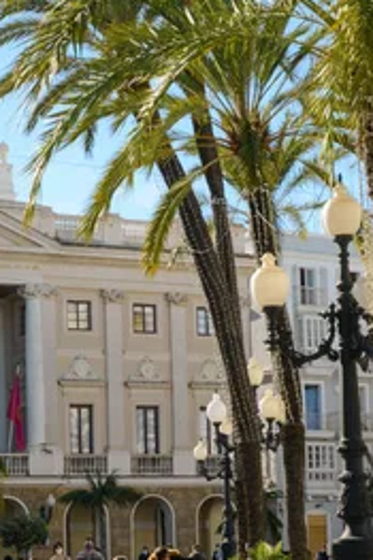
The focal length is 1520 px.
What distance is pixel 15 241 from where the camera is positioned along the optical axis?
62943mm

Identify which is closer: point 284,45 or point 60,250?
point 284,45

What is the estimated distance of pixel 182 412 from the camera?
215ft

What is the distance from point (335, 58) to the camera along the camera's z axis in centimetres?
1074

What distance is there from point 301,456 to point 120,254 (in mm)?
47183

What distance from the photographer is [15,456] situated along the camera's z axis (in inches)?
2402

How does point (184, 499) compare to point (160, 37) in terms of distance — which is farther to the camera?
point (184, 499)

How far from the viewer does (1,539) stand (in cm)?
5605

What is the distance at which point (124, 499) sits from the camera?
61285 mm

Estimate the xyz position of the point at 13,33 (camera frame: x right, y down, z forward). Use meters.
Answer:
(-2.18, -3.10, 19.36)

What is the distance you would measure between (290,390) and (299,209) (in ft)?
24.1

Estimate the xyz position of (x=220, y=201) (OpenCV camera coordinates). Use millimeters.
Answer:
(520, -1205, 23624)

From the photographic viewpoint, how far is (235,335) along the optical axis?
22955 mm

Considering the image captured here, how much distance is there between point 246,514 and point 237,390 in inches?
83.8

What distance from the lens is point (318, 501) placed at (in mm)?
68090

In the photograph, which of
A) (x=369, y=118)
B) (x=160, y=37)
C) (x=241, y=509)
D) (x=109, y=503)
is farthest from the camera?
(x=109, y=503)

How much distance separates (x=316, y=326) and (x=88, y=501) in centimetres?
1763

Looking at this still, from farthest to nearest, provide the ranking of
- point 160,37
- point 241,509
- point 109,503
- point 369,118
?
point 109,503
point 241,509
point 160,37
point 369,118

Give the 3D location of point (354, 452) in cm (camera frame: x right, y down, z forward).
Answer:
(150, 154, 1361)

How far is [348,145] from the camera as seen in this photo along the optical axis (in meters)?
17.9

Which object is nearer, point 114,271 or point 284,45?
point 284,45

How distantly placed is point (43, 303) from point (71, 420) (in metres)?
5.07

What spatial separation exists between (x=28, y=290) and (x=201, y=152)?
41.4 meters
